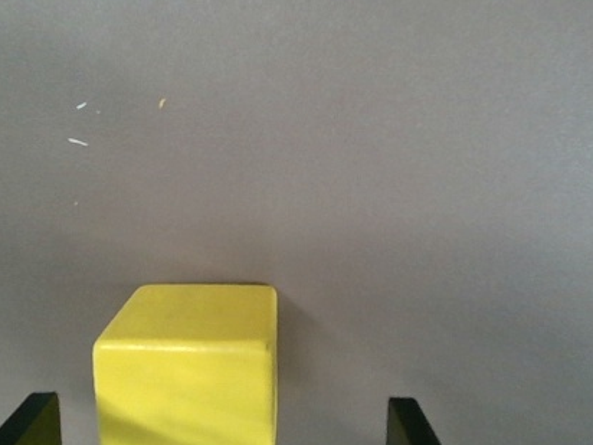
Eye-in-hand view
From the lens, point (134, 421) is about 15.1 centimetres away.
Of point (553, 389) and point (52, 414), the one nearer the lens is point (52, 414).
In this image, the depth of the yellow block at pixel (186, 411) is roughly 15.0 centimetres.
The distance from point (52, 414) to point (259, 337) is 5.8 centimetres.
Between point (128, 409) and point (300, 107), the one that comes first in depth is point (128, 409).
Between the yellow block at pixel (186, 411) and point (246, 39), the distance is 11.4 centimetres.
